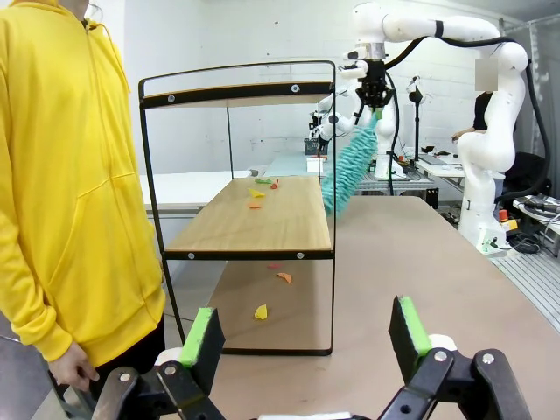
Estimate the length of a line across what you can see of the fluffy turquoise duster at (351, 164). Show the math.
Real span ≈ 8.8 cm
Opposite edges: (337, 156), (365, 172)
Apparent span = √((365 - 337)² + (172 - 156)²) = 32 px
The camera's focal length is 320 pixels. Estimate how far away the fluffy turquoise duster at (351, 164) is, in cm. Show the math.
Depth = focal length · real span / apparent span = 320 · 8.8 / 32 = 88.0 cm
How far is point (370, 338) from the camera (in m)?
0.42
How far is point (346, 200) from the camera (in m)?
0.82
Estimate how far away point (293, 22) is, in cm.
306.4
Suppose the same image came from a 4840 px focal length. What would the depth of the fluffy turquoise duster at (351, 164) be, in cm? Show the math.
Depth = focal length · real span / apparent span = 4840 · 8.8 / 32 = 1331.0 cm
